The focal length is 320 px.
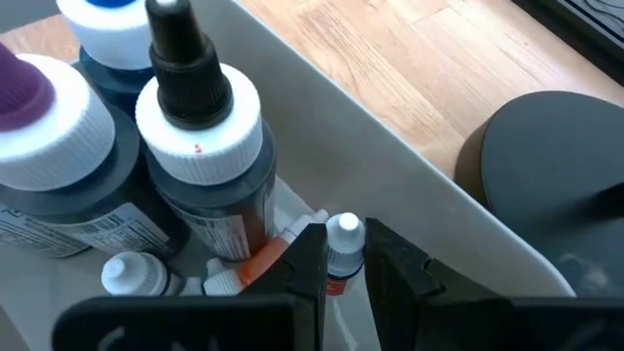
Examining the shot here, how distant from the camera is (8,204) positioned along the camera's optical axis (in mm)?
77

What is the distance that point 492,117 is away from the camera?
0.186m

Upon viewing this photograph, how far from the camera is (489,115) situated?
222mm

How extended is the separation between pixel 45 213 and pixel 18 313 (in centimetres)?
9.2

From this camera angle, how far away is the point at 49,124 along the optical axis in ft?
0.214

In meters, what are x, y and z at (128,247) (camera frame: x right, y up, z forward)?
(-0.066, -0.025, 0.111)

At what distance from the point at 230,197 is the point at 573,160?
197 millimetres

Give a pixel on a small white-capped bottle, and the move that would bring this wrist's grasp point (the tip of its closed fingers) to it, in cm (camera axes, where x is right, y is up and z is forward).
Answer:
(343,239), offset (-0.1, -0.1, -0.9)

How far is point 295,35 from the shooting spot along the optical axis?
23.0 cm

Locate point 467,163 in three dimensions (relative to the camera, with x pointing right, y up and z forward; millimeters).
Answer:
(89, 7, 183)

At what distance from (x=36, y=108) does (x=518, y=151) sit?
0.205m

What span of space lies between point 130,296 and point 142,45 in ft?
0.240

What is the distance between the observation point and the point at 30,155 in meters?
0.064

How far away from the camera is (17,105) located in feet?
0.198

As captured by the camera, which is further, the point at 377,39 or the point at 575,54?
the point at 575,54

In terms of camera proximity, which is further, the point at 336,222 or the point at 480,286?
the point at 336,222

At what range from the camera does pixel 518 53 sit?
258 mm

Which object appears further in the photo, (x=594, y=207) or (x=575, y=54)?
(x=575, y=54)
